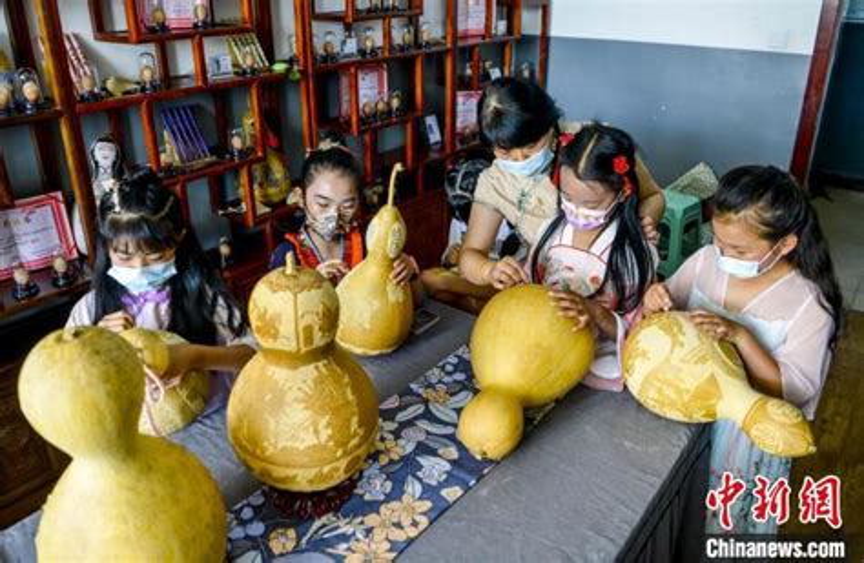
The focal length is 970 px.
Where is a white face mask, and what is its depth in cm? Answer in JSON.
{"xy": [744, 265], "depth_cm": 184.7}
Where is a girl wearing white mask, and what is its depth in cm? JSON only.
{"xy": [761, 312], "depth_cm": 185.6}
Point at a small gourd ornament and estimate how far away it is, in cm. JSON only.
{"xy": [301, 388], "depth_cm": 148.3}
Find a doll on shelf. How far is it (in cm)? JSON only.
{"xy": [99, 177], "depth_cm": 270.8}
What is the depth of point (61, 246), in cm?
276.5
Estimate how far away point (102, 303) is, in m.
2.012
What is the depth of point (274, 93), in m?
3.369
